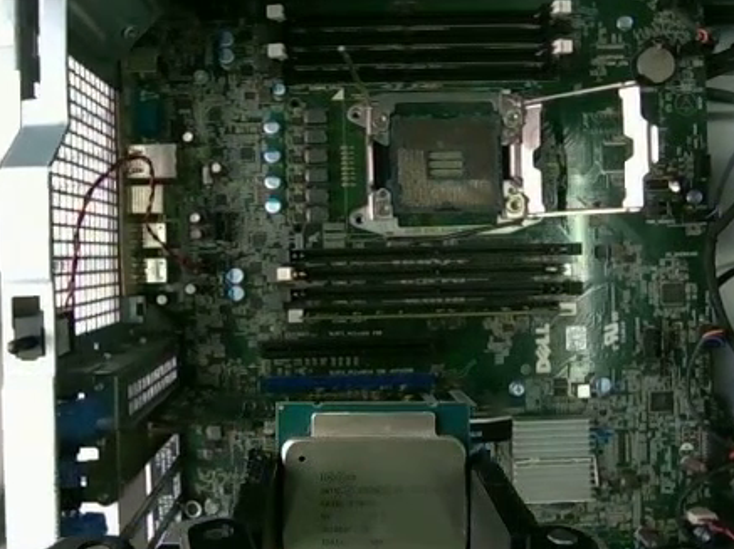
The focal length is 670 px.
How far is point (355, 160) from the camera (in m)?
0.356
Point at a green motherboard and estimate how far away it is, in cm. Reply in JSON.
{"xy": [393, 225], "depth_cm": 35.6}
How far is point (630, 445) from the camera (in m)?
0.357
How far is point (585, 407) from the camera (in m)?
0.357
